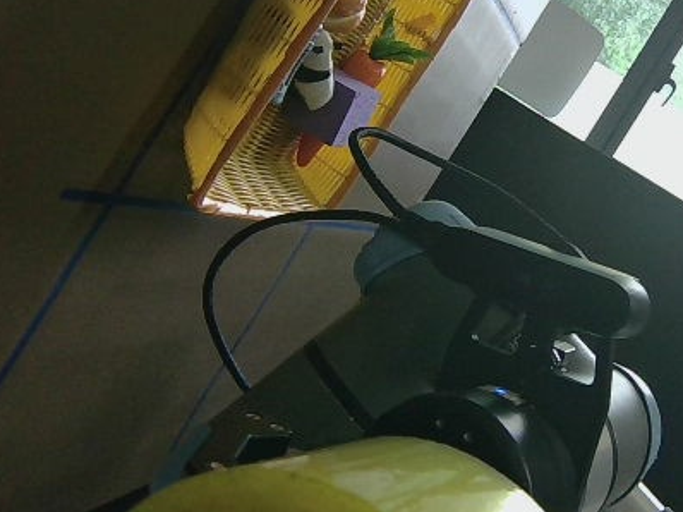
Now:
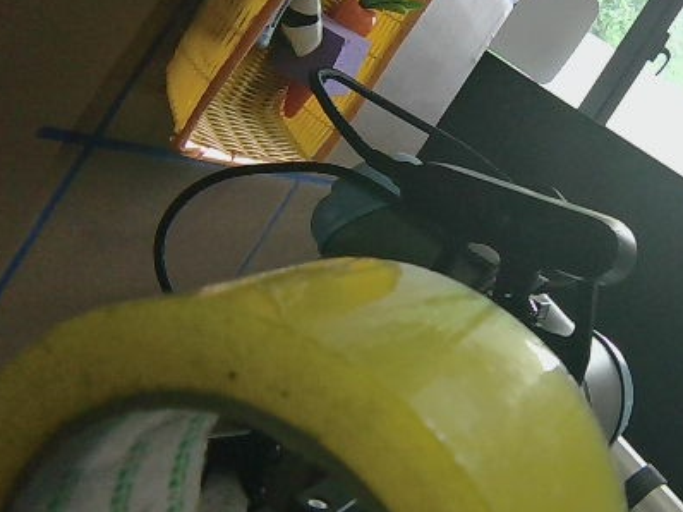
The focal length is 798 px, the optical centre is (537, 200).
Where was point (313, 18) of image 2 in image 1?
[325, 73]
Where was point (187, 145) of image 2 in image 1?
[205, 201]
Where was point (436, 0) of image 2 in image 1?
[444, 48]
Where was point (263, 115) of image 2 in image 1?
[277, 166]
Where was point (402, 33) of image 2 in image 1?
[411, 81]
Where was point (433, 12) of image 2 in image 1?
[441, 59]
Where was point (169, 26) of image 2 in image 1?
[185, 87]
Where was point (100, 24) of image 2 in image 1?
[120, 90]
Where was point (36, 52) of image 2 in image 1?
[60, 120]
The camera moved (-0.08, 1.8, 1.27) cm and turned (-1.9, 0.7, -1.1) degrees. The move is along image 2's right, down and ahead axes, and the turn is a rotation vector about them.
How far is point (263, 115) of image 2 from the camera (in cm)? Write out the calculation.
Match in image 1: (277, 166)
Lens distortion: small
Without the rotation = (277, 166) rotated by (1.9, -0.7, 1.1) degrees = (267, 134)
Shift in y = 134 - 115 = 19 px
Pixels from centre = 134 - 200 = -66 px
Depth = (focal length * move down - pixels from centre * move ahead) / shift = (798 * 1.8 - (-66) * 1.27) / 19 = (1436.4 - (-83.82)) / 19 = 1520.22 / 19 = 80.0 cm
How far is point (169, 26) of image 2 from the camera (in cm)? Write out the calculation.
Match in image 1: (185, 87)
Lens distortion: small
Without the rotation = (185, 87) rotated by (1.9, -0.7, 1.1) degrees = (174, 52)
Shift in y = 52 - 26 = 26 px
Pixels from centre = 52 - 200 = -148 px
Depth = (focal length * move down - pixels from centre * move ahead) / shift = (798 * 1.8 - (-148) * 1.27) / 26 = (1436.4 - (-187.96)) / 26 = 1624.36 / 26 = 62.5 cm
